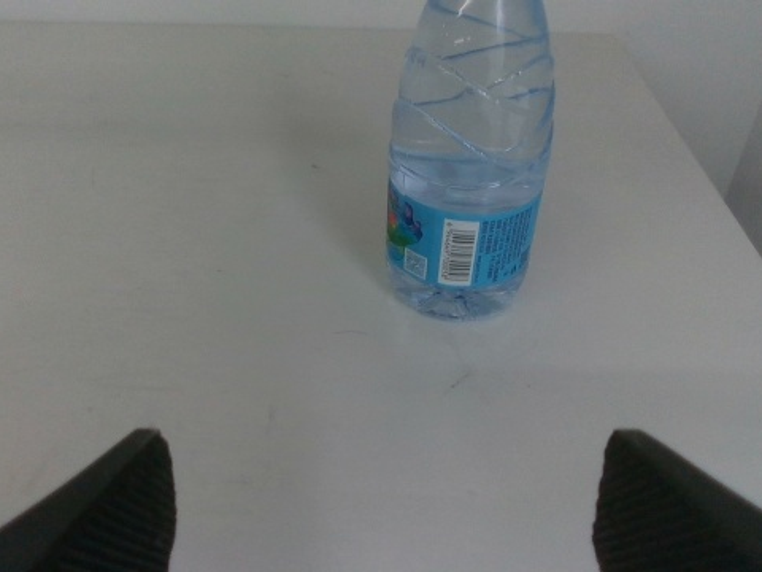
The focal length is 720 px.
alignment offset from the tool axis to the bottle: Right: 0.035 m; up: 0.043 m
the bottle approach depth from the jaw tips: 0.156 m
